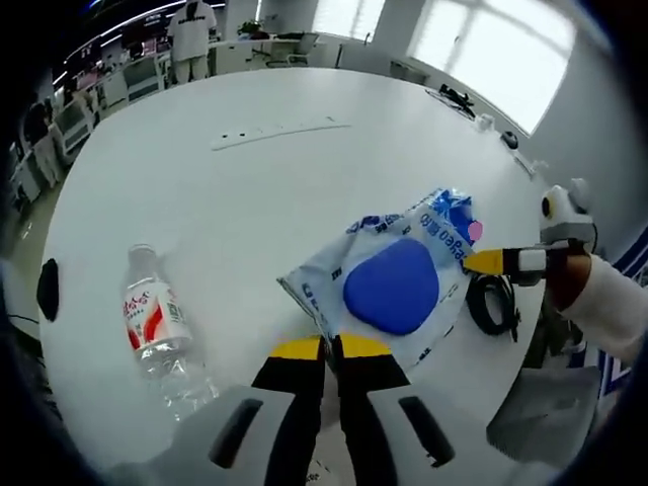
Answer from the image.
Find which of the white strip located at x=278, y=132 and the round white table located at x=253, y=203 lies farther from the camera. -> The white strip
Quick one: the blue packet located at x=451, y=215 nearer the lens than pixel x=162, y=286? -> No
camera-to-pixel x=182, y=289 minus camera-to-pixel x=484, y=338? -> -1.3 inches
